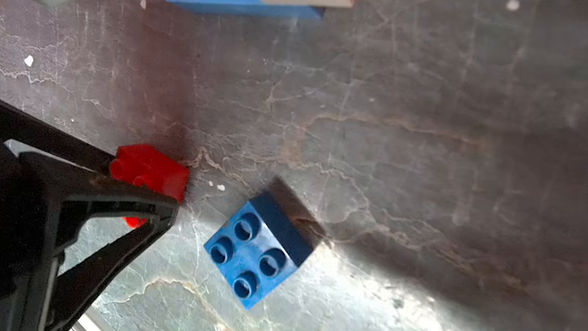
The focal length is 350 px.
Query: Teleop here, how wide is the small blue brick located at (259,249) so I can set the jaws (cm)? Leave out the unit.
Result: 3.5
